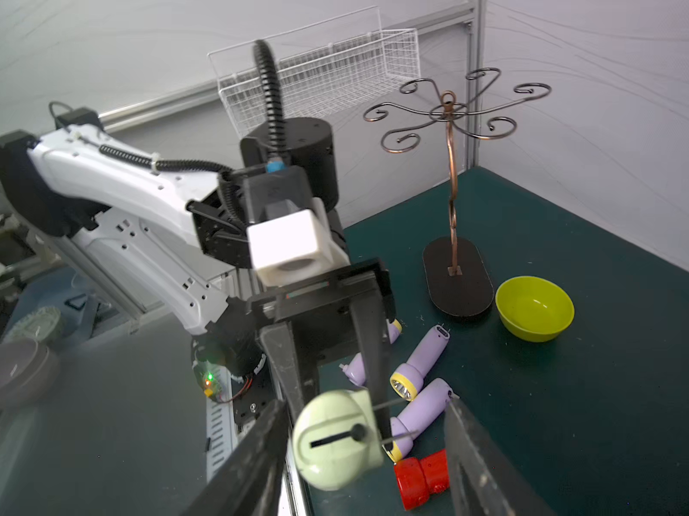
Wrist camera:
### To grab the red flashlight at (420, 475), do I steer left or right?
Right

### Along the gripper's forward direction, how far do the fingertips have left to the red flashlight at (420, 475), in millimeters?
About 140 millimeters

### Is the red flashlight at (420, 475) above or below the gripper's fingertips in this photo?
Below

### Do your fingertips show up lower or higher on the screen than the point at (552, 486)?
Higher

